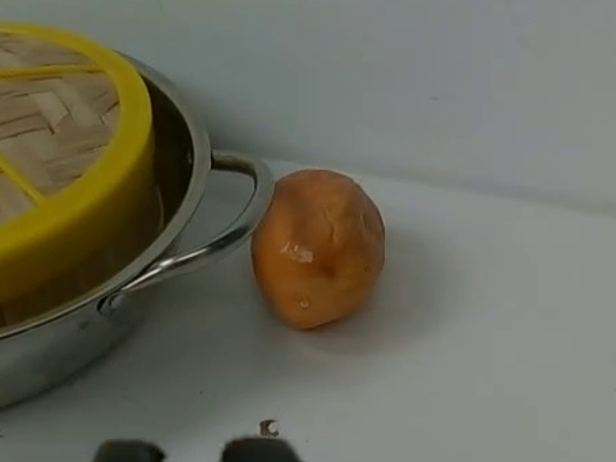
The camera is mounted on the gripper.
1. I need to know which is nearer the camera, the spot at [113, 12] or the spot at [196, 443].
spot at [196, 443]
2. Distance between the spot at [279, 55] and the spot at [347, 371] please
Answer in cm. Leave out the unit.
19.5
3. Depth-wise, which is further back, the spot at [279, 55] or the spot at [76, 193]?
spot at [279, 55]
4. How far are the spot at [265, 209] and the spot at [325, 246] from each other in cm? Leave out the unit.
3.7
